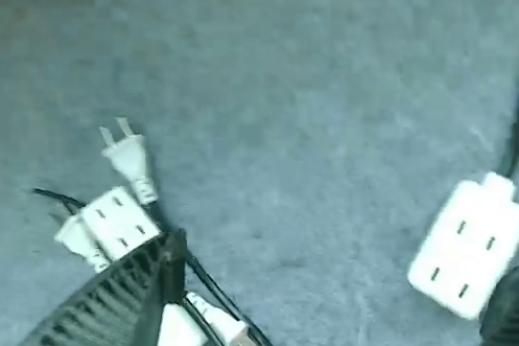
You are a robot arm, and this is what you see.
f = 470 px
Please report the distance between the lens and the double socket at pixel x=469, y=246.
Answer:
217 millimetres
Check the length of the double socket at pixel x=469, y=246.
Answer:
65 millimetres
